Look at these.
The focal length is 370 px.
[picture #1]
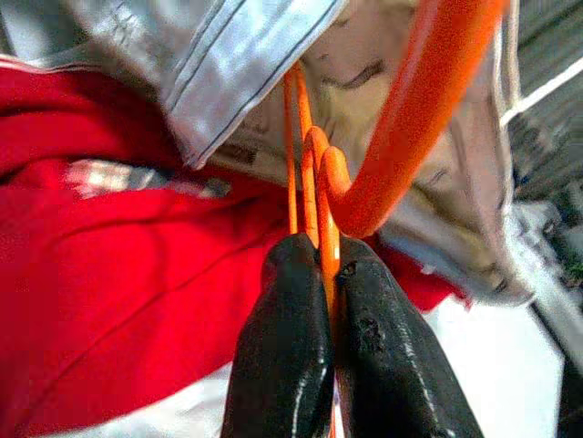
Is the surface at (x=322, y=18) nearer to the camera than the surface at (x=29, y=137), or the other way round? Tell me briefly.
The surface at (x=322, y=18) is closer.
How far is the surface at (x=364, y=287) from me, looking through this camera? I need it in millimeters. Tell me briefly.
I'd say 68 millimetres.
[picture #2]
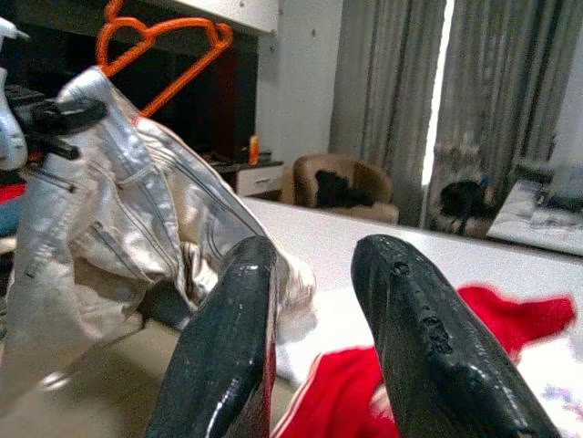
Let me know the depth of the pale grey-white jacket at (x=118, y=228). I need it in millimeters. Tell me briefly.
About 434 millimetres.
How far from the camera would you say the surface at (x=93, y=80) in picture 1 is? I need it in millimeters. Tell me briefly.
Roughly 216 millimetres from the viewpoint.
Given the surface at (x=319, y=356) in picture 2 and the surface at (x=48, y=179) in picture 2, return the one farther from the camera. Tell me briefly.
The surface at (x=319, y=356) in picture 2 is more distant.
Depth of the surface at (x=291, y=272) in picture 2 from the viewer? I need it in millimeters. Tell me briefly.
429 millimetres.
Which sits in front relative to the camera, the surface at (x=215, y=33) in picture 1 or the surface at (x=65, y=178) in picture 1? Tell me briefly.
Closer: the surface at (x=215, y=33) in picture 1
